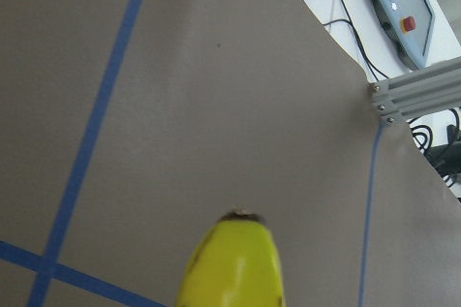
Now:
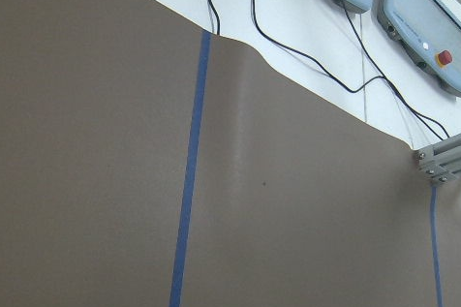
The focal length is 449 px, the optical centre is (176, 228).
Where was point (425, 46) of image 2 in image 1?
[394, 6]
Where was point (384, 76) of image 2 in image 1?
[350, 21]
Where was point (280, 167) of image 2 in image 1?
[239, 37]
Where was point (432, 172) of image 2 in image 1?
[383, 108]
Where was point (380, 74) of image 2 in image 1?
[347, 18]
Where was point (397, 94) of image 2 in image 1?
[359, 44]
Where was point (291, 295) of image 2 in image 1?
[225, 172]
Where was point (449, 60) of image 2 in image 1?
[413, 27]
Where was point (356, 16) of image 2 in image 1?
out of view
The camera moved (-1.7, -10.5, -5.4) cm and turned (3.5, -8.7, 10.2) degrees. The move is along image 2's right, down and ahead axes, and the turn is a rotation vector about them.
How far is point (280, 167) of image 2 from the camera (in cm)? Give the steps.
Same point in image 1: (239, 37)
Lens distortion: small
Corrected for the turn = (239, 37) rotated by (-3.5, 8.7, -10.2) degrees = (275, 50)
Parallax in y = 50 - 167 = -117 px
Pixels from centre = 50 - 228 = -178 px
Depth = (focal length * move down - pixels from centre * move ahead) / parallax = (449 * (-10.5) - (-178) * (-5.4)) / (-117) = (-4714.5 - 961.2) / (-117) = -5675.7 / (-117) = 48.5 cm
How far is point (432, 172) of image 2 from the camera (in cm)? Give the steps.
Same point in image 1: (383, 108)
Lens distortion: small
Corrected for the turn = (383, 108) rotated by (-3.5, 8.7, -10.2) degrees = (443, 85)
Parallax in y = 85 - 172 = -87 px
Pixels from centre = 85 - 228 = -143 px
Depth = (focal length * move down - pixels from centre * move ahead) / parallax = (449 * (-10.5) - (-143) * (-5.4)) / (-87) = (-4714.5 - 772.2) / (-87) = -5486.7 / (-87) = 63.1 cm
